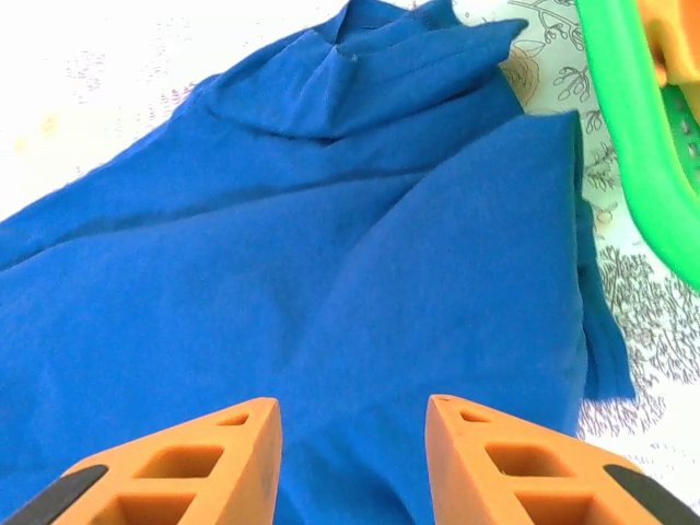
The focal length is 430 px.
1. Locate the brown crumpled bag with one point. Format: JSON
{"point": null}
2. Where in the image do you see the blue cloth, and how far from the camera (in mm)? Format: JSON
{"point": [361, 317], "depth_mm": 206}
3. Between pixel (461, 412) and pixel (393, 48), which is at greater depth? Format: JSON
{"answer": "pixel (393, 48)"}
4. What distance separates pixel (359, 359) from the camera in mm? Format: JSON
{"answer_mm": 202}
